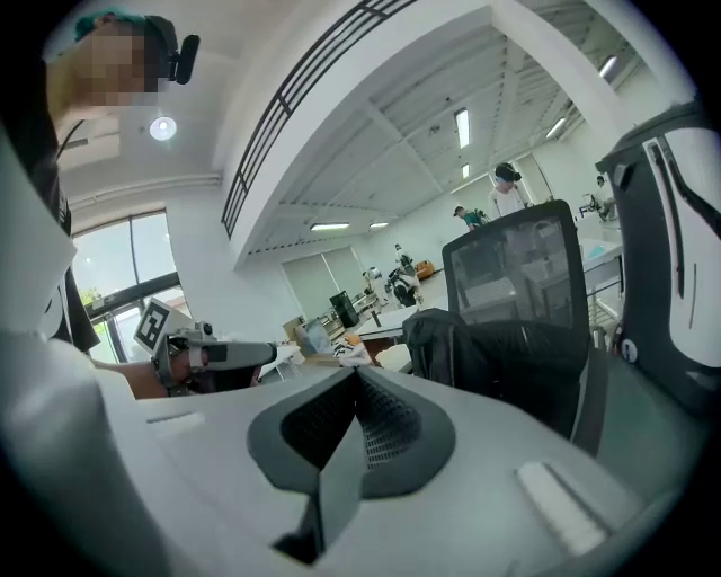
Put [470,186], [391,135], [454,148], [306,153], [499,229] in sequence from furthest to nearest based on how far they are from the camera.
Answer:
[470,186]
[454,148]
[391,135]
[306,153]
[499,229]

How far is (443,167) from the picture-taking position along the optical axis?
3.732 meters

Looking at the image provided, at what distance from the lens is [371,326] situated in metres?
1.749

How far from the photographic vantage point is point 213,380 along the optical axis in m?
0.146

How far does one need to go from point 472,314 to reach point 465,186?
6504 mm

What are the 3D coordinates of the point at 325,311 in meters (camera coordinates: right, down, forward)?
(-1.036, 0.927, 5.231)

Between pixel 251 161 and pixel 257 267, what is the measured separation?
2567mm

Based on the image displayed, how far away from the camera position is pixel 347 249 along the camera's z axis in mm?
6768

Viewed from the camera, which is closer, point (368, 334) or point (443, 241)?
point (368, 334)

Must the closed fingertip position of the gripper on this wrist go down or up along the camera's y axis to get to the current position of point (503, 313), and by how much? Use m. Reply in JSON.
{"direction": "down", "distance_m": 0.057}

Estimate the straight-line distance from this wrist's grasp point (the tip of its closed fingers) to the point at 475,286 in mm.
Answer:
648

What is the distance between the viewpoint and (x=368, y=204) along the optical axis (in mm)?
4397

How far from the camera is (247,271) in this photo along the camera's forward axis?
3.797 metres

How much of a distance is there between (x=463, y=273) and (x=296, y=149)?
191.5cm

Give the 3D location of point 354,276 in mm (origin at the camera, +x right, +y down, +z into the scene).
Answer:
(-146, -214, 6646)

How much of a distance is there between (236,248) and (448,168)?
5707 millimetres

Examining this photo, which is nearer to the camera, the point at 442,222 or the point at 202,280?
the point at 202,280

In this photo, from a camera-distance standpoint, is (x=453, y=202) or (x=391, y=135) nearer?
(x=391, y=135)

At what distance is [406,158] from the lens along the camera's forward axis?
9.265 ft

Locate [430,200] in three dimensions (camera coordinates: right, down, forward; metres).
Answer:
(2.660, -2.996, 5.577)

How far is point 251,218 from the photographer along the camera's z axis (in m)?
2.360

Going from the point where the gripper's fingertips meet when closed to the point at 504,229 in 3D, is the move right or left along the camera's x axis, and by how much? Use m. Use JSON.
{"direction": "right", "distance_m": 0.496}

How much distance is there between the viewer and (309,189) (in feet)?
8.688

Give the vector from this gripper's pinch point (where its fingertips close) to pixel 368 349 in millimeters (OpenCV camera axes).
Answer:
(126, 688, 1671)

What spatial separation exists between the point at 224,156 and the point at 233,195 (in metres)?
1.154

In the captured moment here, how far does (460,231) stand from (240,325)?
23.417 ft

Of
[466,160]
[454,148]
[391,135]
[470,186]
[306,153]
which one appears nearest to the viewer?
[306,153]
